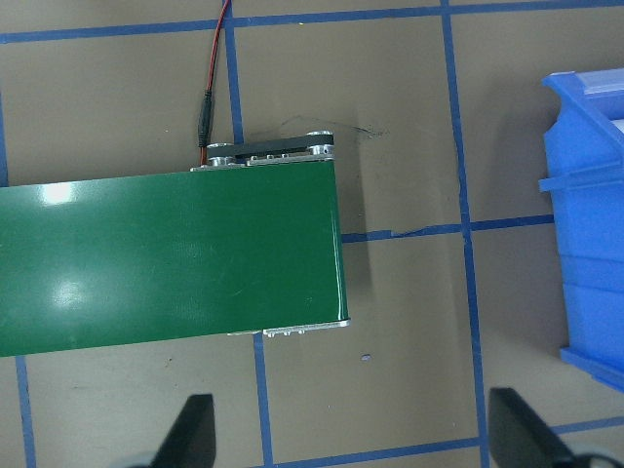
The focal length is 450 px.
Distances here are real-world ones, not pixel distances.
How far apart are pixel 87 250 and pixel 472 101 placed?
1.365 ft

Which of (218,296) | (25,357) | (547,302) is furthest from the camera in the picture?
(547,302)

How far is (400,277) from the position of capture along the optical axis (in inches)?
19.24

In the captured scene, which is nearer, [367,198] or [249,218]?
[249,218]

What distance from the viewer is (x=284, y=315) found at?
41.0cm

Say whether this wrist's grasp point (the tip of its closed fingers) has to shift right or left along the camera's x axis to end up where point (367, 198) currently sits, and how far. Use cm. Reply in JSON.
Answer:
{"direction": "right", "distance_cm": 4.2}

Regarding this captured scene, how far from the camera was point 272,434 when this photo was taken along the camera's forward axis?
0.48 meters

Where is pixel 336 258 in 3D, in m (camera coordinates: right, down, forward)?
(0.017, 0.026, 0.415)

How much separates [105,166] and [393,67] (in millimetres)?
320

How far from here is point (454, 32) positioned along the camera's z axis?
19.30 inches

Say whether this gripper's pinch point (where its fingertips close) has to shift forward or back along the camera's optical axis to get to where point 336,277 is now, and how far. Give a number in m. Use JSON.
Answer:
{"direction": "forward", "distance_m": 0.256}

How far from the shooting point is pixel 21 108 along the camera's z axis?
456mm

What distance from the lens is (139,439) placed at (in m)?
0.47

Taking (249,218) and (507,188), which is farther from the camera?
(507,188)

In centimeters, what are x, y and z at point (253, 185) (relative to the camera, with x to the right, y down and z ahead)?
(-5.8, -4.1, 40.9)

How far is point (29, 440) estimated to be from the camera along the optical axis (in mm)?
461

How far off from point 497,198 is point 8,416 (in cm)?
56.5

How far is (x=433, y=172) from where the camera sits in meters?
0.49

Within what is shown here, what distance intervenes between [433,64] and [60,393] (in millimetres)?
524

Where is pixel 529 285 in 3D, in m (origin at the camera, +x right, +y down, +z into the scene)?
(0.235, 0.060, 0.500)

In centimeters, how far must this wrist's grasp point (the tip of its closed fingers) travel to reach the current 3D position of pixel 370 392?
35.0

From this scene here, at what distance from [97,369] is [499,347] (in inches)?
16.96

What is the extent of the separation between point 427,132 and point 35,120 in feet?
1.34

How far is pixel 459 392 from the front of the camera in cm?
49.5

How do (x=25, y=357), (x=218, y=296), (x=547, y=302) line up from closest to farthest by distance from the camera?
1. (x=218, y=296)
2. (x=25, y=357)
3. (x=547, y=302)

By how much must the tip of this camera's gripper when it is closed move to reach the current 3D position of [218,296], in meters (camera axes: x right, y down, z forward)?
(-0.100, -0.001, 0.246)
